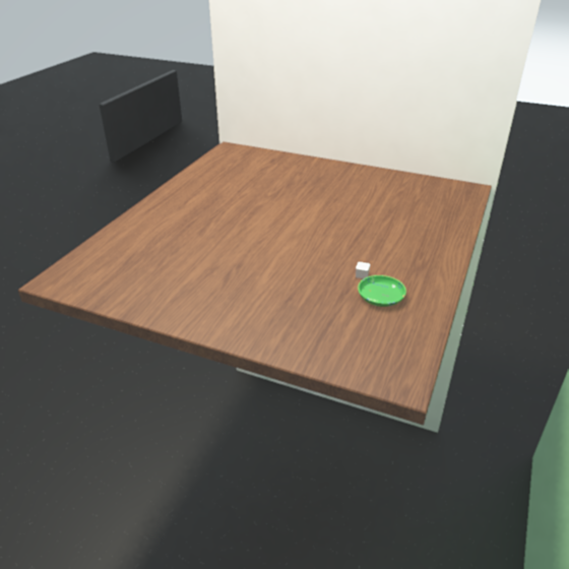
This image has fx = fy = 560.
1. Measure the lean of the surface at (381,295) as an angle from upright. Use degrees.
Approximately 90°.
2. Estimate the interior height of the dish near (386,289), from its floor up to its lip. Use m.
Approximately 0.01 m.
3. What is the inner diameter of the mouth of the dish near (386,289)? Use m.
Approximately 0.08 m.
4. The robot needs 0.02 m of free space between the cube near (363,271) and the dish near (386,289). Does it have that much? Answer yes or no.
No.
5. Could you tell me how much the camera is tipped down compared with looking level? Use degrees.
Approximately 36°.
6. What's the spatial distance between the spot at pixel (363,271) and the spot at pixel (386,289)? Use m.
Approximately 0.06 m.
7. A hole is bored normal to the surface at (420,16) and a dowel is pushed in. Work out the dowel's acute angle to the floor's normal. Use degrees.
Approximately 90°.
